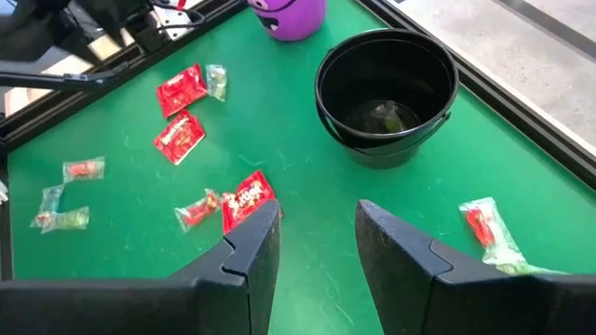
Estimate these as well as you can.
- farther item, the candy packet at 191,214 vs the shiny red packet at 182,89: shiny red packet
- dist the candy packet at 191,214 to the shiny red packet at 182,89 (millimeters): 235
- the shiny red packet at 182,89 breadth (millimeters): 91
